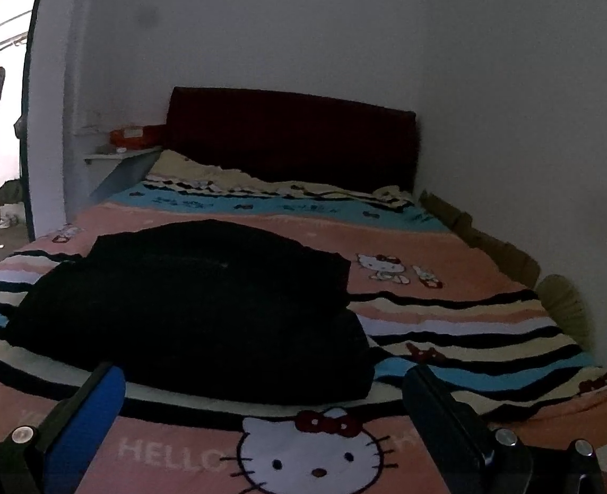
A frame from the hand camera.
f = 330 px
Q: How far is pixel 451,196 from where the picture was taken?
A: Roughly 4.8 feet.
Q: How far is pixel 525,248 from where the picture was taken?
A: Roughly 2.9 feet.
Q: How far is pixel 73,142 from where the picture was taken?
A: Roughly 4.1 feet.
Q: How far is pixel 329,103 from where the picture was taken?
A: Roughly 5.8 feet.
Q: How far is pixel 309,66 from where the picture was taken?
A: Roughly 5.7 feet.
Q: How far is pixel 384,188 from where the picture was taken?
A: Roughly 6.1 feet.
